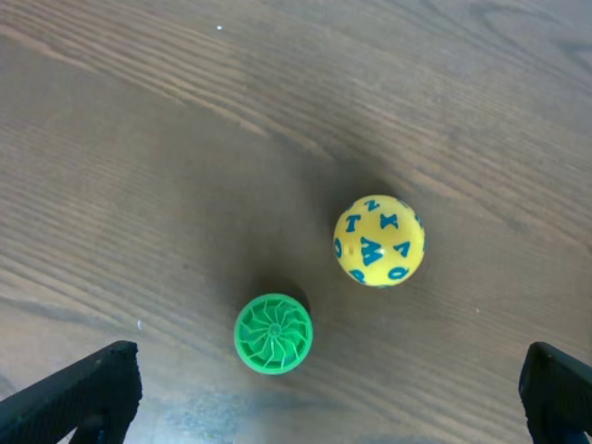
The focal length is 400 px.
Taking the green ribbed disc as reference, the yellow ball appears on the right side in the photo.
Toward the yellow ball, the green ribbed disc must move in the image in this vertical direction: up.
